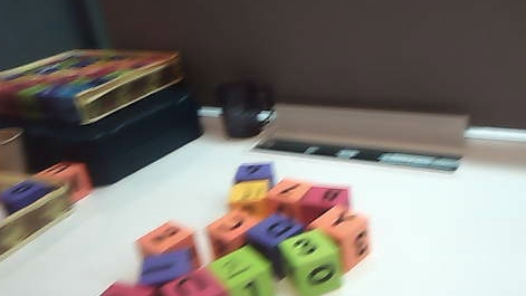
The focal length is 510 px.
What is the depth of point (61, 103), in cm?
86.5
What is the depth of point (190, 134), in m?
0.989
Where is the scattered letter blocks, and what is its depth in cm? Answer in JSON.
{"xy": [248, 254], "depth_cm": 55.5}
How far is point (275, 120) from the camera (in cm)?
99.3
